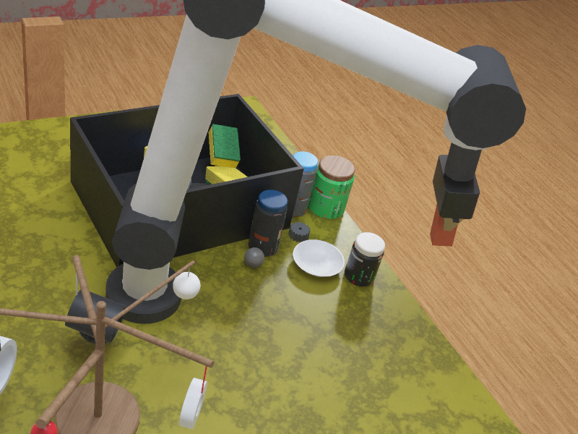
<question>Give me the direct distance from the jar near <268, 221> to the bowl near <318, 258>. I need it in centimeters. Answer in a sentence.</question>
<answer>The distance is about 16 cm.</answer>
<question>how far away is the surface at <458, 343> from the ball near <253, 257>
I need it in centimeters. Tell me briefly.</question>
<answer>Roughly 152 cm.</answer>
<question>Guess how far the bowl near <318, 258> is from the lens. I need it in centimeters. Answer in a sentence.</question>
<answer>It's 160 cm away.</answer>
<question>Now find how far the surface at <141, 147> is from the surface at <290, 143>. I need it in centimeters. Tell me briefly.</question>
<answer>Around 42 cm, point to point.</answer>
